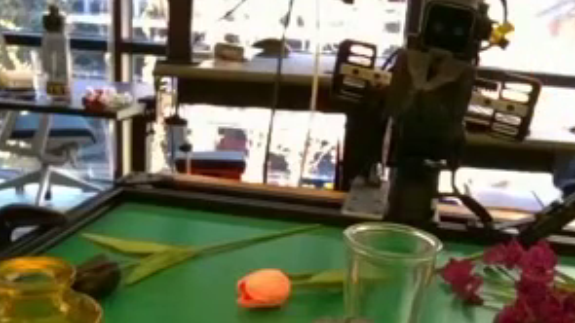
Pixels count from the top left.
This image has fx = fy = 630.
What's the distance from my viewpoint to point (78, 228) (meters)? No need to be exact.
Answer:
0.70 m
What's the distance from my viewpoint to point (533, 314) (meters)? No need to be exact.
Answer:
0.51 m
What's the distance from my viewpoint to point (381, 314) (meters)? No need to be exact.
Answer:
0.32 m
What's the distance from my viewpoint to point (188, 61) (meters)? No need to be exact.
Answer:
1.18 m
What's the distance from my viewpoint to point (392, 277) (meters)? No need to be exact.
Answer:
0.31 m
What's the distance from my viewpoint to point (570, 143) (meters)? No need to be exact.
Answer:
1.13 m
